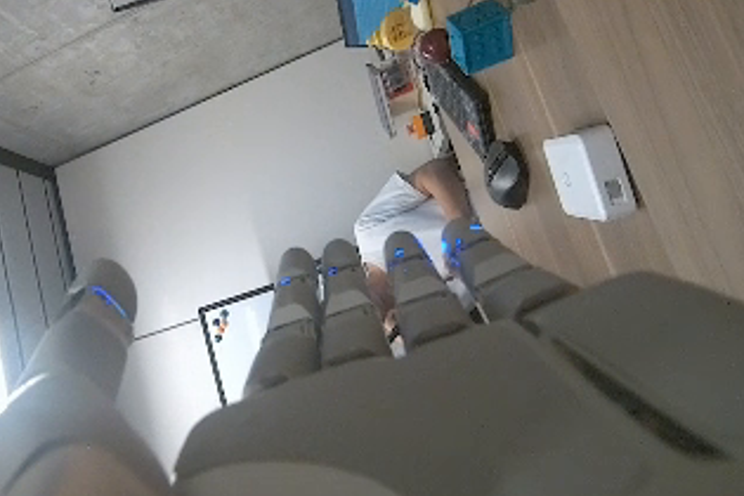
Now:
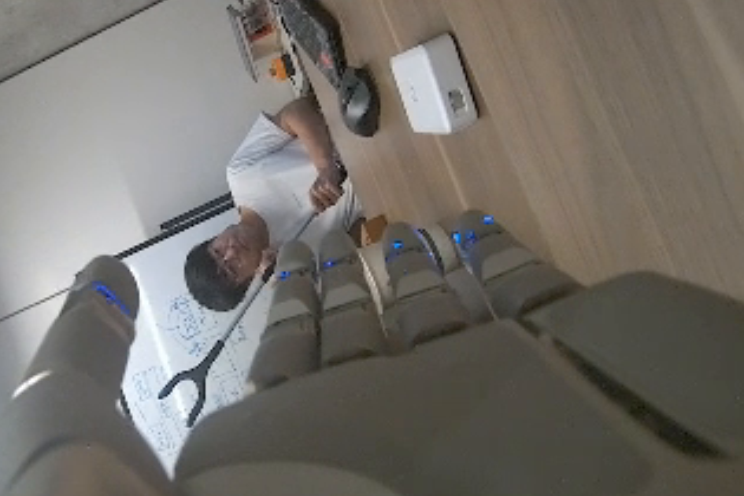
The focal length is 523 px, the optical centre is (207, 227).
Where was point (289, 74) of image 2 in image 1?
[428, 132]
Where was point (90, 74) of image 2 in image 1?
[229, 122]
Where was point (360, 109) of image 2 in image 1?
[506, 182]
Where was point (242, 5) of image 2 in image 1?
[383, 63]
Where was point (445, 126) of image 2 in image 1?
[600, 213]
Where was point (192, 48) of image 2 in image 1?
[329, 102]
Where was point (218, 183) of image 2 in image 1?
[344, 235]
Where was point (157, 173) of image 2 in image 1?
[284, 220]
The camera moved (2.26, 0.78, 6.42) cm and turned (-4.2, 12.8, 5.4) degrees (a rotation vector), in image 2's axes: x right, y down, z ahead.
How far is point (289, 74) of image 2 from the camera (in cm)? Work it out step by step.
Match in image 1: (428, 132)
Lens distortion: small, but non-square pixels can throw off triangulation
Depth by eye ≈ 206.0 cm
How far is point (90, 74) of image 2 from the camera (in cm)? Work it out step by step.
Match in image 1: (229, 122)
Lens distortion: small, but non-square pixels can throw off triangulation
Depth by eye ≈ 224.2 cm
